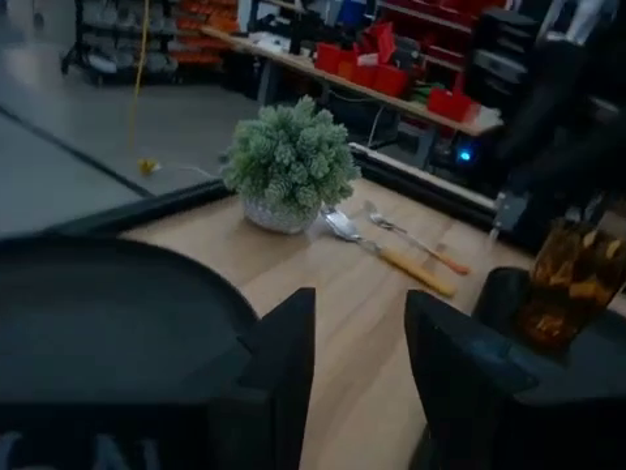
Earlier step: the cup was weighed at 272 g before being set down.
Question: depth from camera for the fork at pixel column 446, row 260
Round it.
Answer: about 53 centimeters

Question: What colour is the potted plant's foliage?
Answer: The foliage is a pale, frosty green.

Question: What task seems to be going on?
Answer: Handling tableware on a table

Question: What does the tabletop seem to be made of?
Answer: Light wood or wood laminate

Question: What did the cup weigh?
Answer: The cup weighed 272 g.

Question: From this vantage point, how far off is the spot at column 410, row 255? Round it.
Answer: about 53 centimeters

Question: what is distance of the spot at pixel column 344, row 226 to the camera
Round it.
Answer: about 53 centimeters

